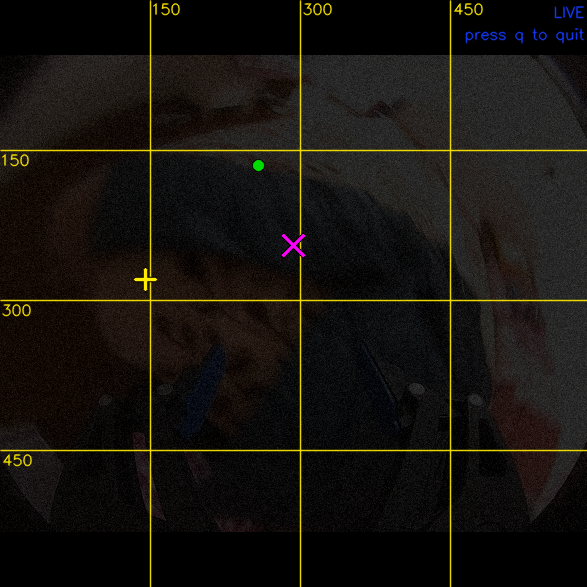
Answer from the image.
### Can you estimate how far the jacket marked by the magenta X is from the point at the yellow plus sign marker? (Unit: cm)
15.0 centimetres

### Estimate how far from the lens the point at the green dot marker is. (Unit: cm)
28.9 centimetres

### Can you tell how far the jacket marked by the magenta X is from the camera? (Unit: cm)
23.3 centimetres

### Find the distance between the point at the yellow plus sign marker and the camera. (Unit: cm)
16.4 centimetres

